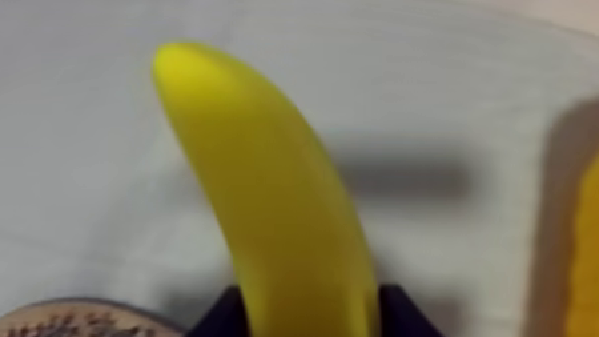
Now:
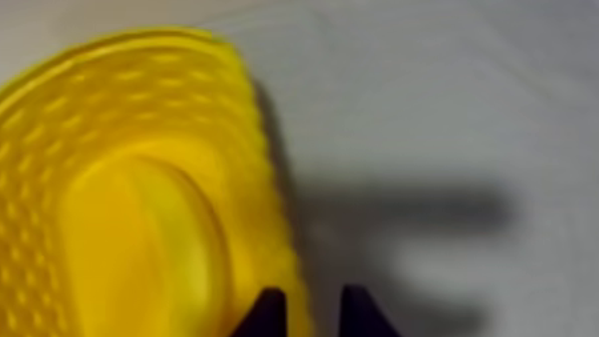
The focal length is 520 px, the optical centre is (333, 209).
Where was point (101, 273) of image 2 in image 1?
out of view
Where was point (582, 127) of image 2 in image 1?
out of view
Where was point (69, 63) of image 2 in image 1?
out of view
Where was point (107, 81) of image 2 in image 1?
out of view
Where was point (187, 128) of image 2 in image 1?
out of view
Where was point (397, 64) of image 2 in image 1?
out of view
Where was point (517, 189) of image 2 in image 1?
out of view
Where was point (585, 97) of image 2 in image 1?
out of view
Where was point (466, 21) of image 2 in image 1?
out of view
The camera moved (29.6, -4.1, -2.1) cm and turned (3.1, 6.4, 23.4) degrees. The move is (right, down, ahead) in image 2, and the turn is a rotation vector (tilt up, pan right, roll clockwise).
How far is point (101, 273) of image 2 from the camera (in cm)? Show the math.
Same point in image 1: out of view, so can't triangulate
Estimated depth: about 31.9 cm
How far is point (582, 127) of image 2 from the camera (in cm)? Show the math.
Same point in image 1: out of view, so can't triangulate
Estimated depth: about 34.9 cm
